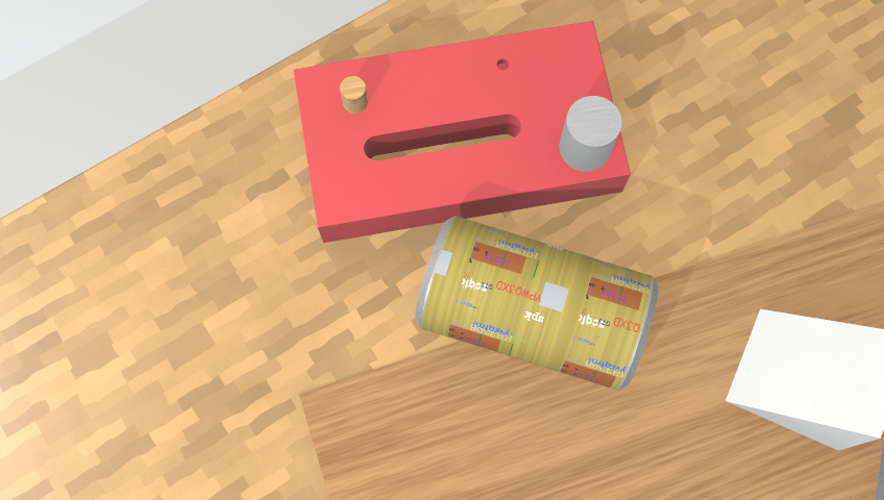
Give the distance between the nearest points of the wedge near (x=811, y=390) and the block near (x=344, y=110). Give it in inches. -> around 4 inches
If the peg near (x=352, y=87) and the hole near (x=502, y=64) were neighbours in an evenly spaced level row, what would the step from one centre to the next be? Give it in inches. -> around 4 inches
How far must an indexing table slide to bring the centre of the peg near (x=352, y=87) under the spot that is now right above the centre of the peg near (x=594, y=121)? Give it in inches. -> around 5 inches
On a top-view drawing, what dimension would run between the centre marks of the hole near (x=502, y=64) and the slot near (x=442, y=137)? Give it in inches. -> around 2 inches
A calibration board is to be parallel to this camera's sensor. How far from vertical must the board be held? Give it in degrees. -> around 74 degrees
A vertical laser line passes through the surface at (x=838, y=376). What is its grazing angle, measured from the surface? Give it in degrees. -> around 48 degrees
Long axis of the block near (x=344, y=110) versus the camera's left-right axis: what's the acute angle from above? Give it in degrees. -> around 10 degrees
